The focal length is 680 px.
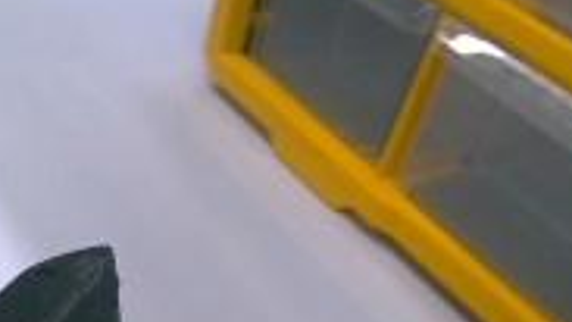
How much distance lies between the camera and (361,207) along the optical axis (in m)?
0.312

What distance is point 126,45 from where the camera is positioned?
41.0cm

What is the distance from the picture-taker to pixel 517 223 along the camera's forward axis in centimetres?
26.3

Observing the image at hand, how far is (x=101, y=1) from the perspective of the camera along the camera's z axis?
0.451 metres

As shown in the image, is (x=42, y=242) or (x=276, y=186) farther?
(x=276, y=186)

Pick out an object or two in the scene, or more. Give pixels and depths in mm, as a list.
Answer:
- organizer (420, 82): 286 mm

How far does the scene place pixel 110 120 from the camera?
1.114 feet

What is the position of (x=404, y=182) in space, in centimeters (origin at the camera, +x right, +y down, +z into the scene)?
(5.4, 1.0, 30.5)

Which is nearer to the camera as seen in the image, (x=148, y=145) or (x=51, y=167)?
(x=51, y=167)

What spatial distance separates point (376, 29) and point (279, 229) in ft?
0.321

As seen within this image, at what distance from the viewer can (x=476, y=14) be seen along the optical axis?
0.260m

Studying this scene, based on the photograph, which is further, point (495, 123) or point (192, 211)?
point (192, 211)

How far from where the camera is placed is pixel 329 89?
0.334 metres

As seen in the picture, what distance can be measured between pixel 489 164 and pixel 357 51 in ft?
0.275

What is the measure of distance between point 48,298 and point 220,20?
0.311m

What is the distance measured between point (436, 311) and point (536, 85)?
102mm

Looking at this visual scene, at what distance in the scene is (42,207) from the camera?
0.893 ft

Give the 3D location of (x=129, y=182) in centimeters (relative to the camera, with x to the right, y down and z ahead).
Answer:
(-6.7, 1.0, 30.0)
